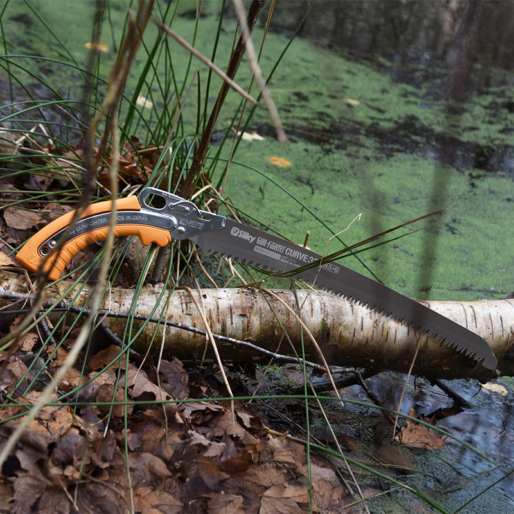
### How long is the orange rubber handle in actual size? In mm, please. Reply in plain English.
About 146 millimeters.

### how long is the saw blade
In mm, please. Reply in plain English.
344 millimeters end to end.

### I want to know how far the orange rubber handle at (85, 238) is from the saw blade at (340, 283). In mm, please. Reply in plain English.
Just about 274 millimeters.

